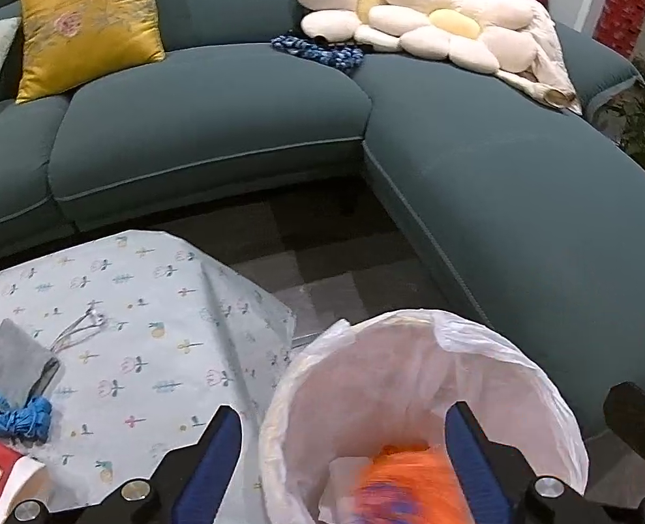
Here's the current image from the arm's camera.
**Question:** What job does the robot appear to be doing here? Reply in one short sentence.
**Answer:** It seems to be tidying a living room by putting things into a lined bin.

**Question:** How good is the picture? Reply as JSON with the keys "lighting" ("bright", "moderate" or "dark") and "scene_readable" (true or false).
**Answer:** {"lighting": "moderate", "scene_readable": true}

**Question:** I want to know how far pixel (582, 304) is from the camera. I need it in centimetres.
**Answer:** 48.7 cm

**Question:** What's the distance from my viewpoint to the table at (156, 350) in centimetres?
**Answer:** 32.3 cm

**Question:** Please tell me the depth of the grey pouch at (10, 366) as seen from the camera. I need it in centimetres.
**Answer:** 28.7 cm

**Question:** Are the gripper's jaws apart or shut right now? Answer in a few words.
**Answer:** Open, with jaws wide apart.

